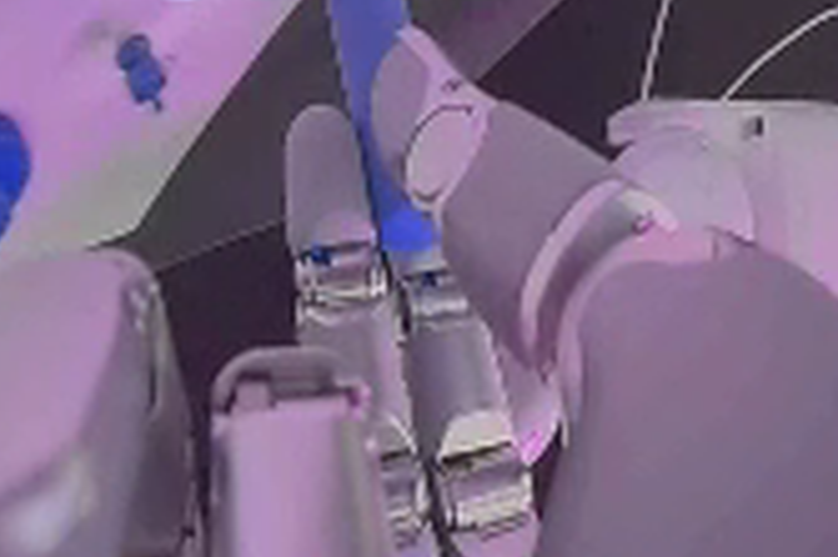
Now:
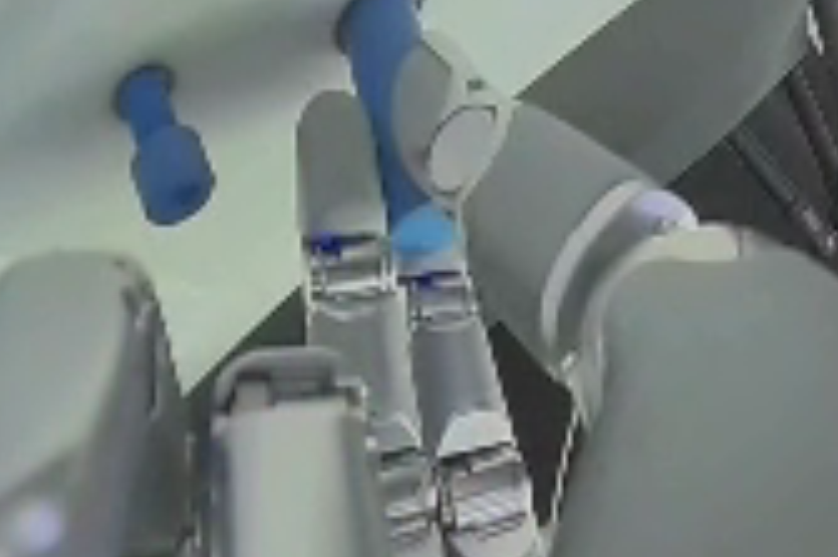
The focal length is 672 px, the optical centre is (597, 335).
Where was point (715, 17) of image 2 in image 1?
out of view
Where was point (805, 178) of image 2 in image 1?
out of view
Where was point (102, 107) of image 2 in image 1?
out of view
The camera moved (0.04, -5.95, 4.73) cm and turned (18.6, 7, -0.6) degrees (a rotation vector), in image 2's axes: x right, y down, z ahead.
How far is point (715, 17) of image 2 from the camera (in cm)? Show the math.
In image 1: out of view, so can't triangulate
Depth: about 32.7 cm
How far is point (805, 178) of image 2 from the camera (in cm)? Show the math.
In image 1: out of view, so can't triangulate
Depth: about 69.3 cm
